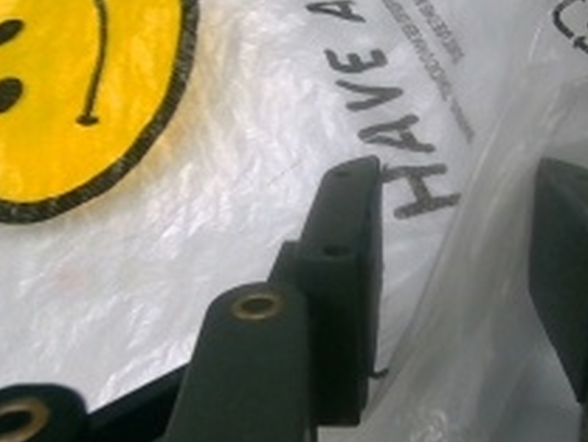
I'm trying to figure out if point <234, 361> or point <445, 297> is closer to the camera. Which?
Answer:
Point <234, 361>.
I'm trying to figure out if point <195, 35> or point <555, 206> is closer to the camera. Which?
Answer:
Point <555, 206>.
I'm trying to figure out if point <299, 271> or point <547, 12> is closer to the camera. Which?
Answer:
Point <299, 271>.
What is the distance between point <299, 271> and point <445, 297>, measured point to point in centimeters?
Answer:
4.0 centimeters.
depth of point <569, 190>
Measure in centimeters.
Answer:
8.9 centimeters.
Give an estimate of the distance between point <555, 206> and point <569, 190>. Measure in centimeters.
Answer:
0.5 centimeters.
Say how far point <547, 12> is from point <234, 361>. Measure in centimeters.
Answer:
12.9 centimeters.
